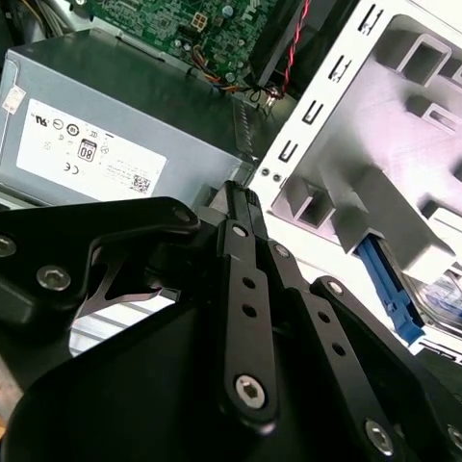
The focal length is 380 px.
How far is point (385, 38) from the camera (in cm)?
31.1
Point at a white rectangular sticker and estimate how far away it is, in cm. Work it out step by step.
Pixel: (64, 149)
Edges: (23, 132), (153, 189)
Span in pixels = √((153 − 23)² + (189 − 132)²) = 142 px
Real span ≈ 7.7 cm
Depth = focal length × real span ÷ span in pixels = 380 × 7.7 ÷ 142 = 20.6 cm
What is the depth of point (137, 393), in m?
0.063
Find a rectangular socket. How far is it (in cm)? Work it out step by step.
Pixel: (415, 55)
Edges: (386, 38), (440, 69)
Span in pixels = √((440 − 386)² + (69 − 38)²) = 62 px
Real span ≈ 5.1 cm
Depth = focal length × real span ÷ span in pixels = 380 × 5.1 ÷ 62 = 31.3 cm
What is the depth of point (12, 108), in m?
0.200
